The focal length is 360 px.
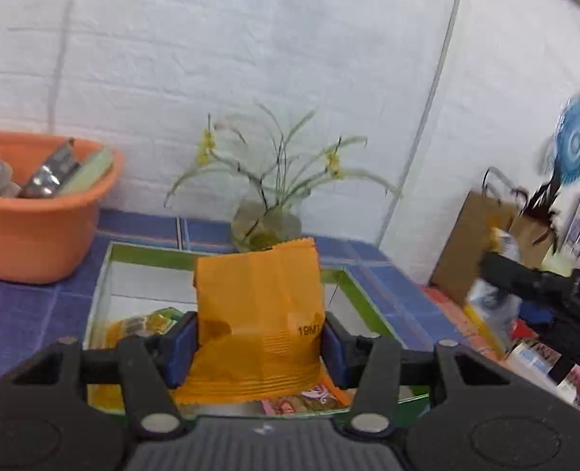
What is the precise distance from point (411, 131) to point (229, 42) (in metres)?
0.377

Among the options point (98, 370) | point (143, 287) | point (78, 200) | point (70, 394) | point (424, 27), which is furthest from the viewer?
point (424, 27)

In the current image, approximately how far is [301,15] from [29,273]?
1.723 feet

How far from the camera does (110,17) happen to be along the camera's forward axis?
405 millimetres

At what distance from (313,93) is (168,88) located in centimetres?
23.4

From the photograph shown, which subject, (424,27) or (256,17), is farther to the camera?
(424,27)

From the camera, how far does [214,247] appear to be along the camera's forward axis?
53.3 cm

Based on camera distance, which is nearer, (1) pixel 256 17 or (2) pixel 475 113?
(1) pixel 256 17

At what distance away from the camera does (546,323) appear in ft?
0.668

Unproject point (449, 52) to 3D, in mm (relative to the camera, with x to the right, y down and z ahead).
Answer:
(317, -353, 584)

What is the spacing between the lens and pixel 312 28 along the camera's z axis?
1.658 ft

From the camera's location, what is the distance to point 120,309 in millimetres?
340

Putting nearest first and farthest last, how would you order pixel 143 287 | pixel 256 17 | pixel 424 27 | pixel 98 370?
1. pixel 98 370
2. pixel 143 287
3. pixel 256 17
4. pixel 424 27

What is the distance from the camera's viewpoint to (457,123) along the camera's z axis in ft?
2.192

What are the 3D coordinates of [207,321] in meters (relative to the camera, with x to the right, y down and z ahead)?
(-0.031, 0.032, 0.129)

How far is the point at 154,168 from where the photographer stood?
0.537 m

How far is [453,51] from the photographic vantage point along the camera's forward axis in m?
0.586

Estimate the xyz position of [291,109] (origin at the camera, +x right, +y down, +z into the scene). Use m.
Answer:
(0.004, -0.206, 0.561)

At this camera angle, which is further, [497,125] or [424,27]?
[497,125]

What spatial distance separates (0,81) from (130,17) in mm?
233

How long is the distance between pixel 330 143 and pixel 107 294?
0.444 meters

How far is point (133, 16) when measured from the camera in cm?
41.6

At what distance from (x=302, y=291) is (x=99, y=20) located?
0.513m
